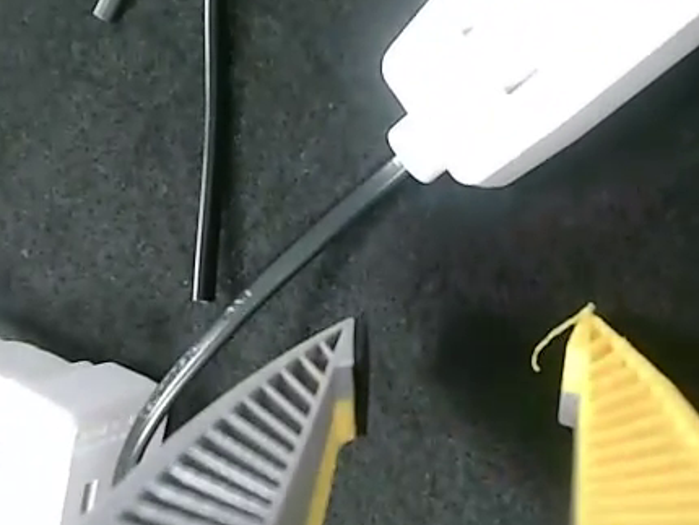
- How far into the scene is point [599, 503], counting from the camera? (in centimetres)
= 9.0
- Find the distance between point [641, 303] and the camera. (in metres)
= 0.133
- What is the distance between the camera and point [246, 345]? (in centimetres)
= 18.6
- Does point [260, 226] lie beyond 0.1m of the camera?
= Yes
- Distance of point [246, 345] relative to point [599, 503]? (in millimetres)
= 112
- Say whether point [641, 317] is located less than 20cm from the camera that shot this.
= Yes
